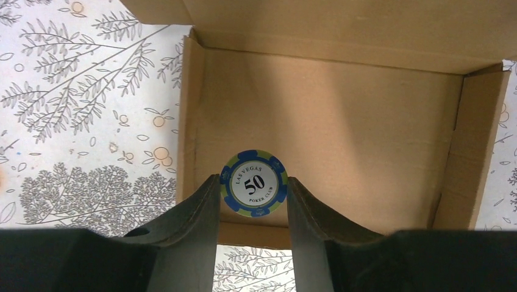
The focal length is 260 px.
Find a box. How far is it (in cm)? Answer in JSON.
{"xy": [350, 85], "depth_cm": 19.2}
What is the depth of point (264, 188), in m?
0.150
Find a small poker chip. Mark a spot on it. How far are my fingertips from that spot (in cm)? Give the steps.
Where the fingertips would meet: at (256, 181), depth ≈ 14.9 cm
Small poker chip: at (253, 173), depth ≈ 14.9 cm
Ahead = object depth - fingertip depth = 14.9 - 14.9 = 0.0 cm
Right of the fingertips ≈ -0.1 cm
Down from the fingertips ≈ -0.5 cm
Distance = sqrt(ahead^2 + right^2 + down^2) = sqrt(0.0^2 + (-0.1)^2 + (-0.5)^2) = 0.5 cm
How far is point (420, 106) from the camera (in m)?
0.194
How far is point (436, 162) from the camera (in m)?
0.200
